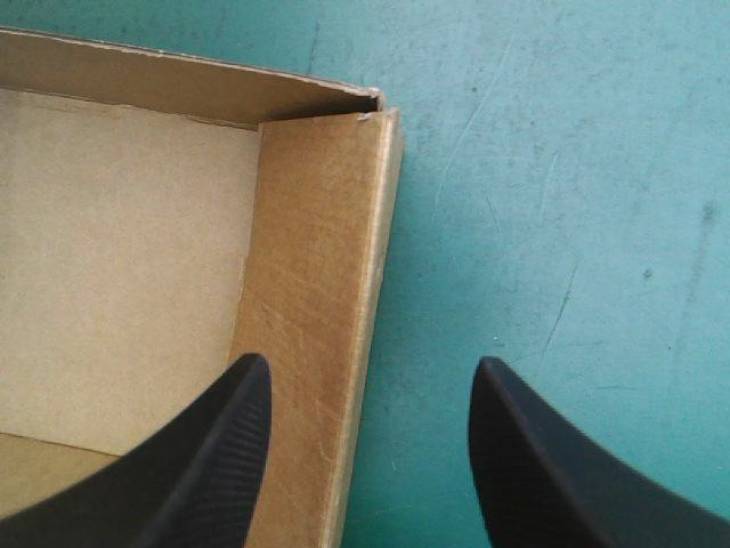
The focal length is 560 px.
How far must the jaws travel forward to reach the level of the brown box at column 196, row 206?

Close to 6.5 inches.

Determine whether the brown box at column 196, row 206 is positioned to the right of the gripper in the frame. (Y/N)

N

